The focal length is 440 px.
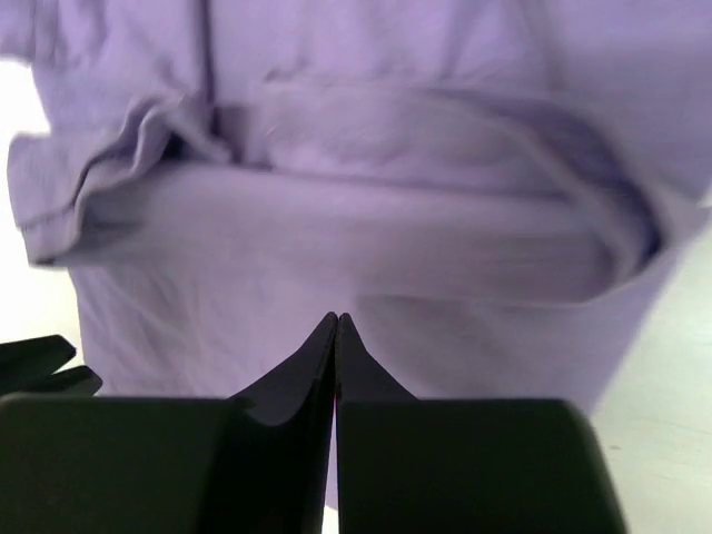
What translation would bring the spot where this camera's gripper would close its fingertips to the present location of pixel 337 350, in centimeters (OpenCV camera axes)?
(0.2, 0.3, -4.0)

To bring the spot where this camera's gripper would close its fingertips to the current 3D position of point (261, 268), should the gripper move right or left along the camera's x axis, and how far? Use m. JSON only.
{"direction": "left", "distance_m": 0.033}

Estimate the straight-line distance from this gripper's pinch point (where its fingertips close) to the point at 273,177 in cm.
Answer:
5.6

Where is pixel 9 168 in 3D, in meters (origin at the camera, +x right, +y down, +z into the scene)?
(-0.141, -0.043, 0.175)

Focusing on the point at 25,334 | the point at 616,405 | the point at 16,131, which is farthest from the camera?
the point at 25,334

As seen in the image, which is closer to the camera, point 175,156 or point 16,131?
point 175,156

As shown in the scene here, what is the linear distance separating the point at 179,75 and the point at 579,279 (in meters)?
0.153

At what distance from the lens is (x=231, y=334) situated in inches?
8.32

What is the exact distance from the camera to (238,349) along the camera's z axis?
21.4 centimetres

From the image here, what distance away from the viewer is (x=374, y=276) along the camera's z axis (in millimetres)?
155

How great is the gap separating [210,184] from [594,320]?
143 millimetres

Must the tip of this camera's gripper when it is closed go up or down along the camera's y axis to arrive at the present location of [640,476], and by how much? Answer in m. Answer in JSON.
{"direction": "down", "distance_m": 0.062}

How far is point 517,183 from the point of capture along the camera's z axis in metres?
0.129

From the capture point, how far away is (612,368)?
0.150 m

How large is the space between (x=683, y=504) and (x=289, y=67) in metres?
0.215

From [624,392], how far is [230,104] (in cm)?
17.7

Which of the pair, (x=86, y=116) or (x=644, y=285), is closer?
(x=644, y=285)

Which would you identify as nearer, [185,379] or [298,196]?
[298,196]

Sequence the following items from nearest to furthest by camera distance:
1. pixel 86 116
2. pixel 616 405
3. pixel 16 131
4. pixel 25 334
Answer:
pixel 616 405 → pixel 86 116 → pixel 16 131 → pixel 25 334

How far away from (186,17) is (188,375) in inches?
6.72

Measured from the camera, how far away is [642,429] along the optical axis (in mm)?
157

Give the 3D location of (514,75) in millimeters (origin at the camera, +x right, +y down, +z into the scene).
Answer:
(44, -55, 120)

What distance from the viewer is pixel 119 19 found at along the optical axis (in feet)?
0.527

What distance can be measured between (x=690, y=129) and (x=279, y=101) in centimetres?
11.7

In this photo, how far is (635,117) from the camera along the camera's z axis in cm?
11.6

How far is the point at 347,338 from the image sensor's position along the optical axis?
118 millimetres

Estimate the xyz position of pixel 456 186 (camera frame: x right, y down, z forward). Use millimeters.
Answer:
(31, -27, 135)
